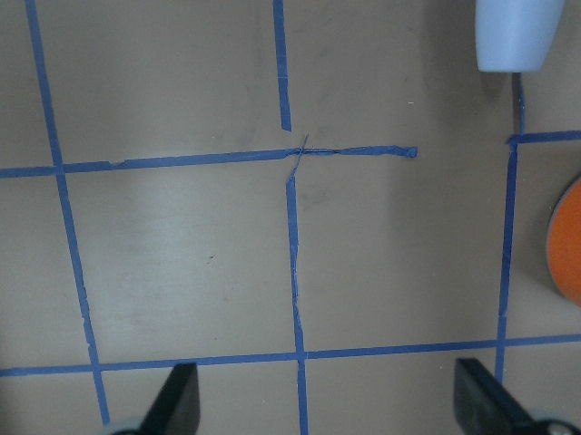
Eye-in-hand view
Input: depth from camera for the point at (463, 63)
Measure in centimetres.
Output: 43 centimetres
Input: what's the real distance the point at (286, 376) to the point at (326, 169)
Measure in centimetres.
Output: 25 centimetres
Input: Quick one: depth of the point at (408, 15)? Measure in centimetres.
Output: 42 centimetres
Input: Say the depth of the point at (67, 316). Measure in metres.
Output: 0.49 metres
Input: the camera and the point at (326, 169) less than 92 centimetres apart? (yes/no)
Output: yes
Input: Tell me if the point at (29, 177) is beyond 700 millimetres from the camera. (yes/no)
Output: no
